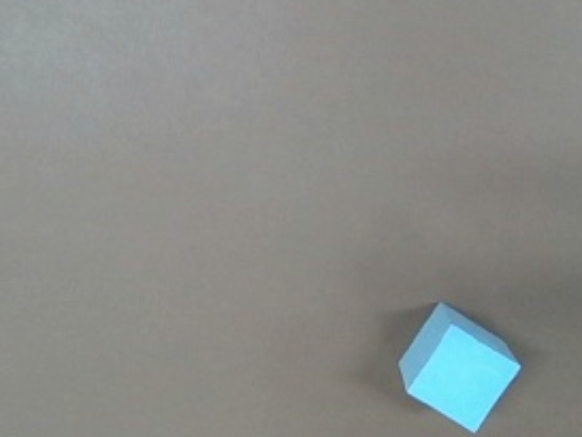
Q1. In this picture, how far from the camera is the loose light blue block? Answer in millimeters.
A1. roughly 586 mm

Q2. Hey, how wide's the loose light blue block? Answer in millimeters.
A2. roughly 75 mm

